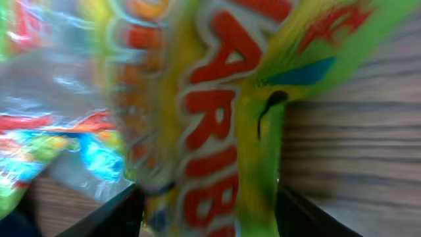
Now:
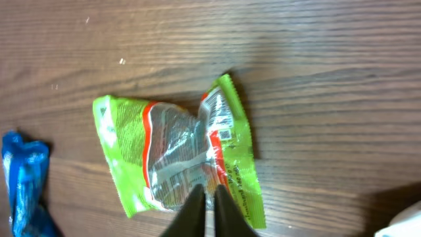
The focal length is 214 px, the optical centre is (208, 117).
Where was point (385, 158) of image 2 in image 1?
out of view
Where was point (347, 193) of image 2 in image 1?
out of view
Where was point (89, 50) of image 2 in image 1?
out of view
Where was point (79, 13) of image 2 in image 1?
out of view
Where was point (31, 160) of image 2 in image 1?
out of view
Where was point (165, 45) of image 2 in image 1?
out of view
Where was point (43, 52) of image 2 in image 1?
out of view
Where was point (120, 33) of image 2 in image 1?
out of view
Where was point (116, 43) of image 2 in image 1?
out of view
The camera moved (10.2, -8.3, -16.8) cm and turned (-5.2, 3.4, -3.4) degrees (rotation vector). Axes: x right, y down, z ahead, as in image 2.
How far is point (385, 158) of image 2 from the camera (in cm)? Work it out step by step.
Match in image 1: out of view, so can't triangulate
Depth by eye ≈ 19.0 cm
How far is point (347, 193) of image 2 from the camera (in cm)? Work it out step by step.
Match in image 1: out of view, so can't triangulate
Depth by eye ≈ 20.8 cm
